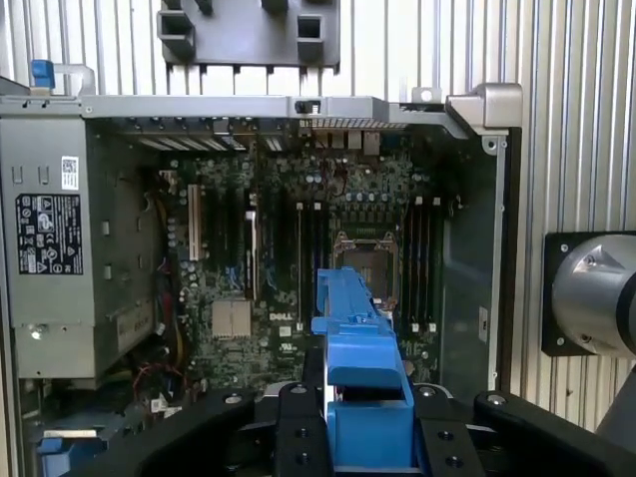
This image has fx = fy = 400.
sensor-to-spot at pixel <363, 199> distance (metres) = 0.464
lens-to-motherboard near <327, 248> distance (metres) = 0.465
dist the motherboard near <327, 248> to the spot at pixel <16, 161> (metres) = 0.303
